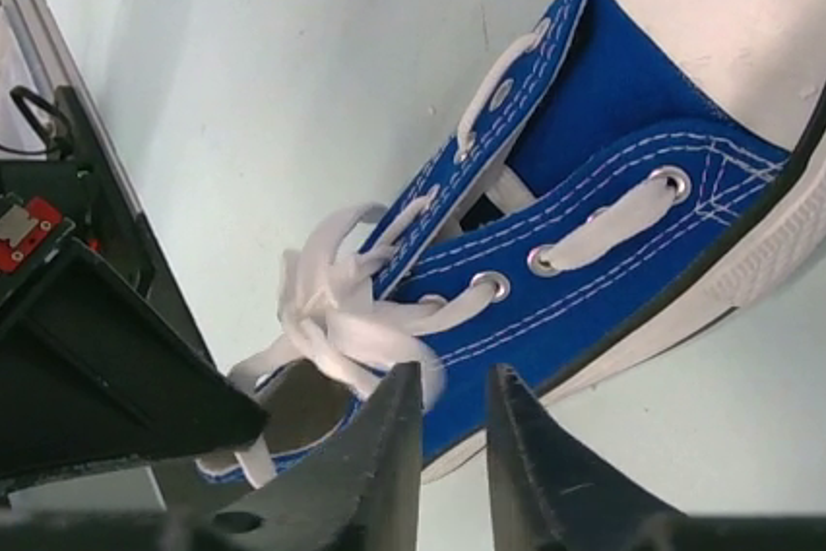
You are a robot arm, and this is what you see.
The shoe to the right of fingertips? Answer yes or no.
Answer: yes
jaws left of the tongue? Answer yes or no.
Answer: yes
